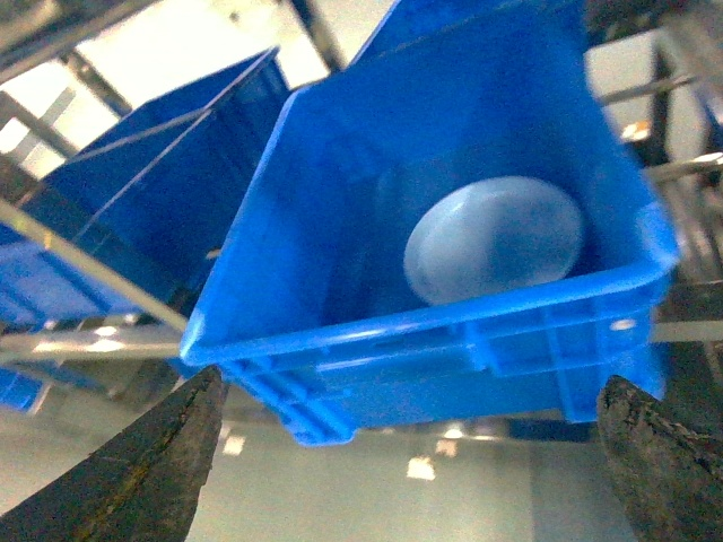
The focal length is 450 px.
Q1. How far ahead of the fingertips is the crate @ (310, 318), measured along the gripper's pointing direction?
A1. 13.0 in

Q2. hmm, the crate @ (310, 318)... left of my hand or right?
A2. left

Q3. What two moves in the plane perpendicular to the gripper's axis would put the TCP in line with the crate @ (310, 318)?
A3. left 3.2 in; down 8.5 in

